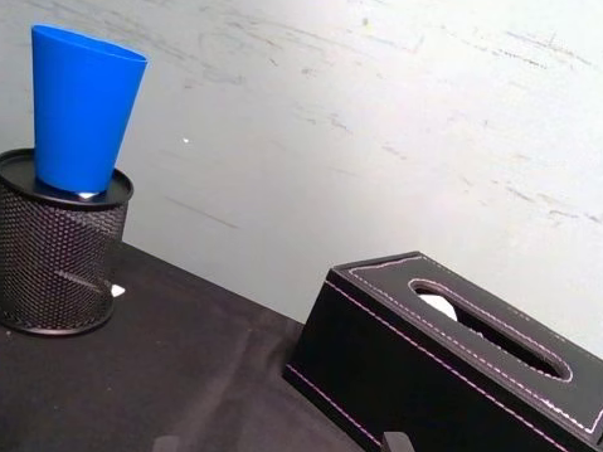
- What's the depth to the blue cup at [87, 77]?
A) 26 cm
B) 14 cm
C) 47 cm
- A
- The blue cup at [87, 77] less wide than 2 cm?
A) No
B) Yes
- A
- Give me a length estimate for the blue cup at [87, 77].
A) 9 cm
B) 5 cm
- A
